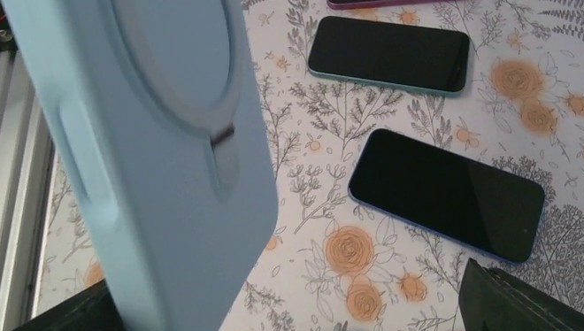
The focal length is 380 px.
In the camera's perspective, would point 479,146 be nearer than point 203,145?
No

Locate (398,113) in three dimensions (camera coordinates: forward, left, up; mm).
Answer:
(344, -97, 47)

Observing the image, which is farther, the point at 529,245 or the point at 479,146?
the point at 479,146

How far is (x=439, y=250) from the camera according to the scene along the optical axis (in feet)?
0.98

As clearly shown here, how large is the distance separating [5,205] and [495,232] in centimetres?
42.7

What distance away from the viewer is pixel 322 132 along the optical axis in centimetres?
34.6

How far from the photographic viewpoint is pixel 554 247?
0.29 metres

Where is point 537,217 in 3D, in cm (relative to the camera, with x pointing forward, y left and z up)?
(28.8, -19.0, -4.0)

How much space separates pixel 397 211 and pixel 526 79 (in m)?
0.18

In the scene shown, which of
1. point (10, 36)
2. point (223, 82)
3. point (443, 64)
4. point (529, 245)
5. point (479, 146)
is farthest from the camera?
point (10, 36)

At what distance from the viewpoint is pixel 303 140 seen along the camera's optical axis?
346 mm

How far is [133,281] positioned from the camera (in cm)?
7.3

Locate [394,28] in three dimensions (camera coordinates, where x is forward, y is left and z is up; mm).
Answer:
(368, -101, 134)

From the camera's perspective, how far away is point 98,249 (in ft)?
0.24

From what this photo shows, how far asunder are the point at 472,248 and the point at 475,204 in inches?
1.35

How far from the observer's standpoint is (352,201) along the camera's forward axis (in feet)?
1.05

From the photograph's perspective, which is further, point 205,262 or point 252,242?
point 252,242

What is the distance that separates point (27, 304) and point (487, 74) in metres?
0.46

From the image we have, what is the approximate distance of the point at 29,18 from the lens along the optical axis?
58 millimetres

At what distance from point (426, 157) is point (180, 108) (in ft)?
0.91

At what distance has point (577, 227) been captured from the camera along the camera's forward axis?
0.959 feet

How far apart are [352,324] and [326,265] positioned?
48mm

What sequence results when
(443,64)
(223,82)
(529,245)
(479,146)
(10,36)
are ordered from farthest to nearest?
(10,36) → (443,64) → (479,146) → (529,245) → (223,82)
